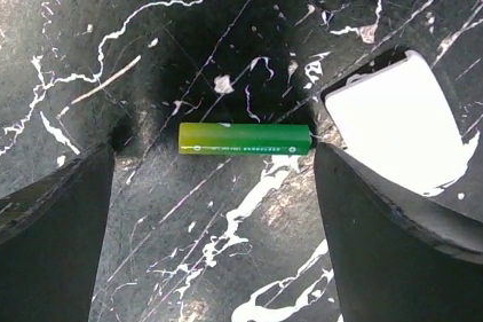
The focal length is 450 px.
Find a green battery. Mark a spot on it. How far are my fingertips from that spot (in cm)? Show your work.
Where the fingertips would meet: pixel (215, 155), depth: about 14.9 cm
Green battery: pixel (246, 138), depth: about 14.7 cm
Ahead = object depth - fingertip depth = 14.7 - 14.9 = -0.2 cm
Right of the fingertips: about 1.0 cm
Down from the fingertips: about -0.6 cm
Total distance = sqrt(ahead^2 + right^2 + down^2) = sqrt((-0.2)^2 + 1.0^2 + (-0.6)^2) = 1.2 cm
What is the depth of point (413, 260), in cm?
7.4
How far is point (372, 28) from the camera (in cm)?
14.3
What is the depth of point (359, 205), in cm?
10.1
